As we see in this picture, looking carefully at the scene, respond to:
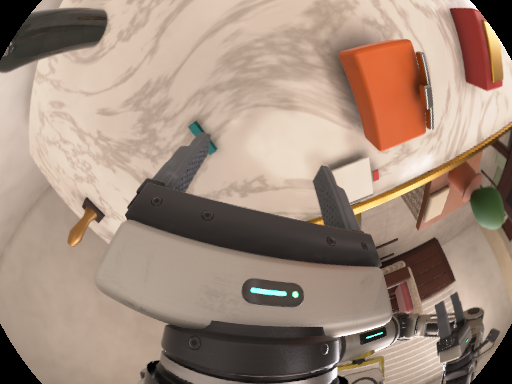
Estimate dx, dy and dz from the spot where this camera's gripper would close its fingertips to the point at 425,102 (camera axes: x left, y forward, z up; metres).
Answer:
(-0.177, -0.045, 0.068)

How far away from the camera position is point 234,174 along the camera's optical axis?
30.9cm

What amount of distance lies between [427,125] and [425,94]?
0.052 m

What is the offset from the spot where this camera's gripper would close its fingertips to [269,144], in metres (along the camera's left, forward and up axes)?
(-0.013, 0.117, 0.045)

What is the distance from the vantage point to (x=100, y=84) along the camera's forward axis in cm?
18.6

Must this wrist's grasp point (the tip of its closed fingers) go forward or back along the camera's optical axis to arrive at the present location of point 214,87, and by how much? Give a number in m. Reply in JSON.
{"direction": "forward", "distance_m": 0.062}

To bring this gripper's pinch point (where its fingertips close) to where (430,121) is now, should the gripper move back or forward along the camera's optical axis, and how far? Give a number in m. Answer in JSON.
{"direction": "back", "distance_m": 0.028}

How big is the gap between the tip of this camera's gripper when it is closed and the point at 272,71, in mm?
139

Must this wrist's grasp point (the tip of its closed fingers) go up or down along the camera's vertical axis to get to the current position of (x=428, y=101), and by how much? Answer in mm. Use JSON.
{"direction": "up", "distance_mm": 68}

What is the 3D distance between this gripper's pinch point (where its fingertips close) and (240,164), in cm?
15.0

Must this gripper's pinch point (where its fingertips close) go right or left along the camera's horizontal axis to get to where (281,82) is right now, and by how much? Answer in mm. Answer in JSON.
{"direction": "right", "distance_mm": 27}

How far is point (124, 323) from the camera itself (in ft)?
4.038

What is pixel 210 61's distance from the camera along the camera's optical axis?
18.5 cm

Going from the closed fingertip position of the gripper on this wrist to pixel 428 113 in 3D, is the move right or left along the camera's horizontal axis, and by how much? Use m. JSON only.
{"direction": "right", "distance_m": 0.200}

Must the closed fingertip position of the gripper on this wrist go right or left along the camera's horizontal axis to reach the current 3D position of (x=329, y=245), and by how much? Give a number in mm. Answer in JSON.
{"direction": "right", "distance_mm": 22}

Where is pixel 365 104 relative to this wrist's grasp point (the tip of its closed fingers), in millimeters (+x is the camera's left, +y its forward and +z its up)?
(-119, 6, 72)

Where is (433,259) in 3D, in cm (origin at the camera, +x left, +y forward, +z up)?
(-298.7, 164.6, -113.6)

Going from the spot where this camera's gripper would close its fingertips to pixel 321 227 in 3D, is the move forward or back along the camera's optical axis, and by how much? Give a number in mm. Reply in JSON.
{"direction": "back", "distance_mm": 79}

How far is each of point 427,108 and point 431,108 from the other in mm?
18
